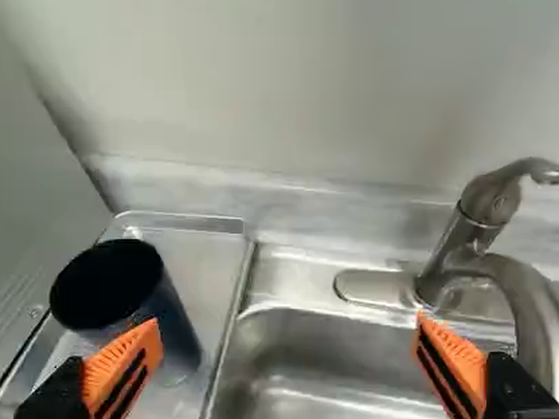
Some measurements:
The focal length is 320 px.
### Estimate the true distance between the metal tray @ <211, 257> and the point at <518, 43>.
42.5 cm.

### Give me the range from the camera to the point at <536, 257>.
43.4 cm.

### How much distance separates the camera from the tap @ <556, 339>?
16.9 cm.

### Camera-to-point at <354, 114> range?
38.8 cm.

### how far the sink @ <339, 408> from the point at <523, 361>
40.0 cm.

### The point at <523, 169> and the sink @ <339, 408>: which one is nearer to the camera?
The point at <523, 169>.

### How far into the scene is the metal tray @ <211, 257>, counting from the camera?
47.8 cm.

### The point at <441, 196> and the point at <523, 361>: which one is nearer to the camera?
The point at <523, 361>.

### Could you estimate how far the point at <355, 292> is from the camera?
42.2 cm.

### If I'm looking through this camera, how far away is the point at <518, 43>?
31.1 cm.

